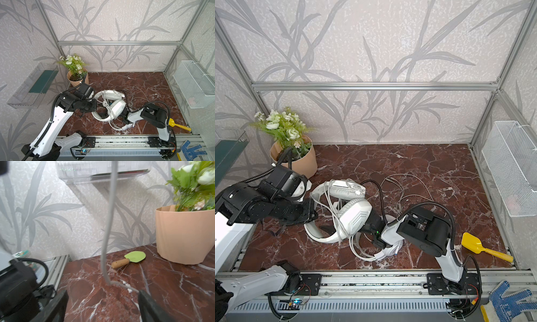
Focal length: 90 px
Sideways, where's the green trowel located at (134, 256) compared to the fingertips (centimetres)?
Right by 15.7 cm
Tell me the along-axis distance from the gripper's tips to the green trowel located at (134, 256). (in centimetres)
About 28.1 cm
